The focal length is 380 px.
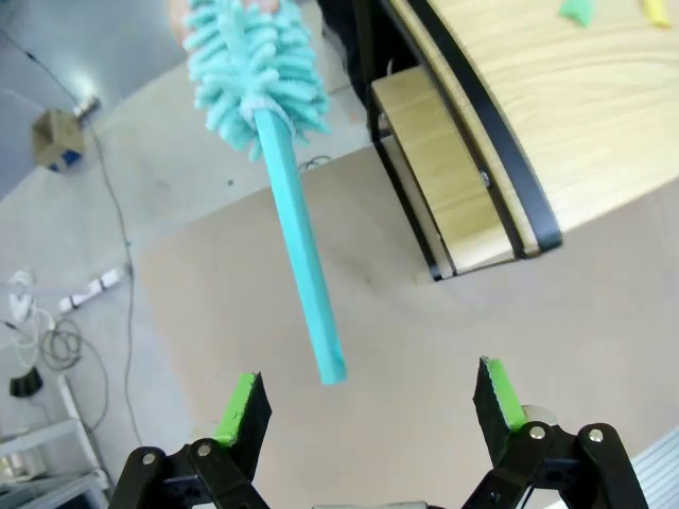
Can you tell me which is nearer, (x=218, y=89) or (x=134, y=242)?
(x=218, y=89)

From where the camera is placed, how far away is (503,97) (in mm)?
155

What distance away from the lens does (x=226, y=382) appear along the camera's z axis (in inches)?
19.88

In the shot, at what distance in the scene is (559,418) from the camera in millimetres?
449

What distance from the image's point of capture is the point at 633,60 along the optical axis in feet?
0.48

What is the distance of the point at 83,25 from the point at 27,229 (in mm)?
1199

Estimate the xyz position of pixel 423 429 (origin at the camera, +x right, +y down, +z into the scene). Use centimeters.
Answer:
(10.5, 22.4, 47.1)

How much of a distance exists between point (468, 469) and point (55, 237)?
201.9 cm

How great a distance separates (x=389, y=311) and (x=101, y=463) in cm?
181.1

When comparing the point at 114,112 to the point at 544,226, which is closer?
the point at 544,226

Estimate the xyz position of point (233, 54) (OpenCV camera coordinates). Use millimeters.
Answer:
(-61, -114, 185)

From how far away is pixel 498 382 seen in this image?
0.12 meters

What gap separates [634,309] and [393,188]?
40.1cm

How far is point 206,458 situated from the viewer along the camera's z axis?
0.09m

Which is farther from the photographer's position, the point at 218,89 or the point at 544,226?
the point at 218,89

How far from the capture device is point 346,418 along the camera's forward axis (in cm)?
48.4

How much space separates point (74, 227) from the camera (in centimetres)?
155.3

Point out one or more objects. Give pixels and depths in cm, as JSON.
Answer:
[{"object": "shelf", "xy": [499, 116], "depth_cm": 13.7}, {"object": "teal duster", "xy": [283, 171], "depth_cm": 18.9}]
